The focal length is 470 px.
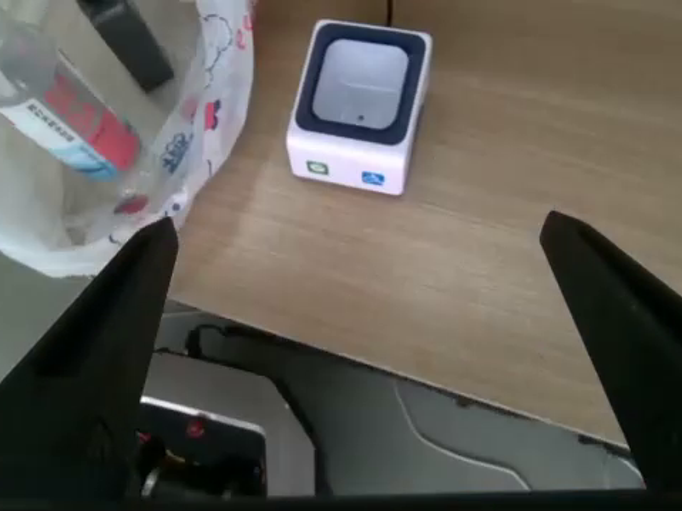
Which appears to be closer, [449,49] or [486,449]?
[449,49]

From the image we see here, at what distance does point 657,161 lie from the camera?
39.3 centimetres

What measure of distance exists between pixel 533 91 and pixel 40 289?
1.25 m

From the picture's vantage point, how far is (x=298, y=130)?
0.35 metres

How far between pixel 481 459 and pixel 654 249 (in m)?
0.78

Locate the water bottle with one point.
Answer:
[23, 78]

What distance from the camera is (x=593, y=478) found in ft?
3.24

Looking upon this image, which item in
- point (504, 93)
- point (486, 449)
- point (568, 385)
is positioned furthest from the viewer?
point (486, 449)

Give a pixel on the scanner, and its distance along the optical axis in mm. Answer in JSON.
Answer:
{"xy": [359, 104], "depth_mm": 353}

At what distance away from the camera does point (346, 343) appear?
365mm

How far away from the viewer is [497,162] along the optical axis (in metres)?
0.40

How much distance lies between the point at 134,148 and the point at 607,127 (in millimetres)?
394

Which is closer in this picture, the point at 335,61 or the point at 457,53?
the point at 335,61

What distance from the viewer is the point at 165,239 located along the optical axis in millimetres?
109

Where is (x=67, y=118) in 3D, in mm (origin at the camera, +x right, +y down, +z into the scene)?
(-177, -89, 290)

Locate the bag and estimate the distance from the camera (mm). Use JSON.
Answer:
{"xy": [23, 214], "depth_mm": 352}

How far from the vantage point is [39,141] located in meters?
0.30

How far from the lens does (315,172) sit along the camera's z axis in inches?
15.20

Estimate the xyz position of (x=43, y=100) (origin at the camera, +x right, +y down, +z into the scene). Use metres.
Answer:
(-0.179, -0.093, 0.269)

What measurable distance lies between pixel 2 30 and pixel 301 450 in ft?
2.75
